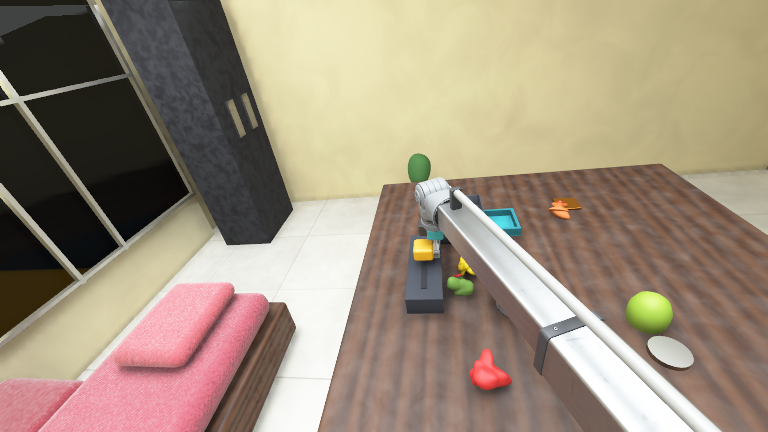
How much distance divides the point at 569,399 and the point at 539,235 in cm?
67.9

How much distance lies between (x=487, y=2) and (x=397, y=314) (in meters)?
2.226

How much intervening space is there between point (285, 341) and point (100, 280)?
4.035ft

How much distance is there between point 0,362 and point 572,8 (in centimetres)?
367.4

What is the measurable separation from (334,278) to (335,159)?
1194 millimetres

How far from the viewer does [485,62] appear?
230.7 cm

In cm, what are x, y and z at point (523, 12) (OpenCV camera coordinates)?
(93.2, -135.9, 211.9)

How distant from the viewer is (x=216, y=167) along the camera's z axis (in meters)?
2.275

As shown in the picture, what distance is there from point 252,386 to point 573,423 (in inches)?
50.75

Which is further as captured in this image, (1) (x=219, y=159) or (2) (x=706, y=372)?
(1) (x=219, y=159)

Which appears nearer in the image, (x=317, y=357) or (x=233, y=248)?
(x=317, y=357)

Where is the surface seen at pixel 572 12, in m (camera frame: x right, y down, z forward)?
(1.240, -1.339, 2.087)

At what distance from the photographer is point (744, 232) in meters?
0.855

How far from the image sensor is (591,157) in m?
2.586

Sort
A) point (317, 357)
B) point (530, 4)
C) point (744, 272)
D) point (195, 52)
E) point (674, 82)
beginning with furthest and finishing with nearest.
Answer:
point (674, 82) → point (530, 4) → point (195, 52) → point (317, 357) → point (744, 272)

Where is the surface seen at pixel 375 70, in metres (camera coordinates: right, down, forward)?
(-0.065, -1.113, 2.426)

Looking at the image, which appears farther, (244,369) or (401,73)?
(401,73)

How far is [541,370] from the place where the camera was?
40.4 cm

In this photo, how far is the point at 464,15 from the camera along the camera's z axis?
2168mm

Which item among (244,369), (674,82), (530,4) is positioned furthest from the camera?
(674,82)

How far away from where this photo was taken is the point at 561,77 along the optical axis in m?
2.300

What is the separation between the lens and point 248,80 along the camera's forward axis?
8.479 feet

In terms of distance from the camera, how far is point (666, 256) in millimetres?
825
